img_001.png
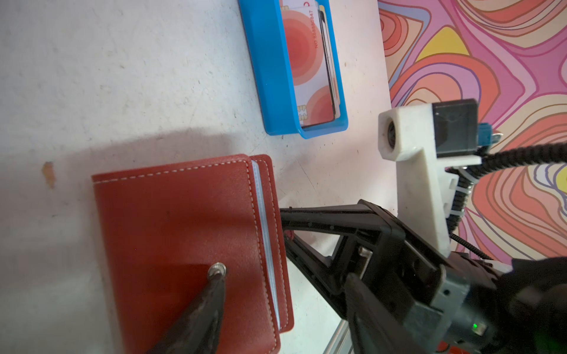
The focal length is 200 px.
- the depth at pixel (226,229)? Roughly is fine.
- 10 cm
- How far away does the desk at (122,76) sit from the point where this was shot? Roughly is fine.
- 10 cm
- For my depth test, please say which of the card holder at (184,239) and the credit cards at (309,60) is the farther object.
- the credit cards
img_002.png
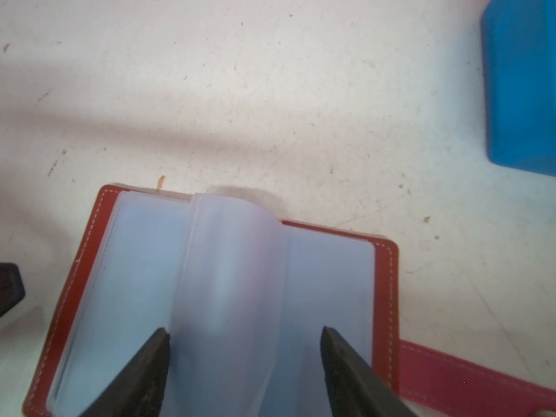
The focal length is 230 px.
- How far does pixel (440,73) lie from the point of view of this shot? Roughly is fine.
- 16 cm
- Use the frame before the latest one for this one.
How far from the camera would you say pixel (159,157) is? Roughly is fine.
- 11 cm
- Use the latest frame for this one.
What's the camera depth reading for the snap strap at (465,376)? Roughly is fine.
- 12 cm
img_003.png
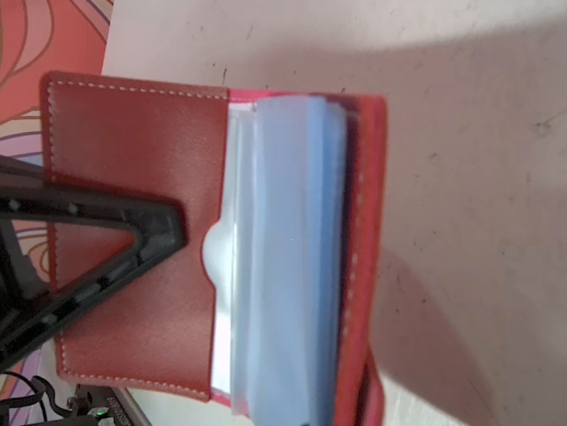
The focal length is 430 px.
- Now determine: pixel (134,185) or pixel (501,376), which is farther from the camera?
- pixel (134,185)
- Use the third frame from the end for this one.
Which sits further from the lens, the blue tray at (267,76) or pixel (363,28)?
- pixel (363,28)
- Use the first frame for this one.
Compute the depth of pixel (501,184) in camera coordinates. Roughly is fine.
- 50 cm
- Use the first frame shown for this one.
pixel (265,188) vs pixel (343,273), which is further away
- pixel (343,273)
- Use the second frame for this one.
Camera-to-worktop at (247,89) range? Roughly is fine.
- 15 cm
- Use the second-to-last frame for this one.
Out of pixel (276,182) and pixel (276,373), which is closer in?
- pixel (276,373)
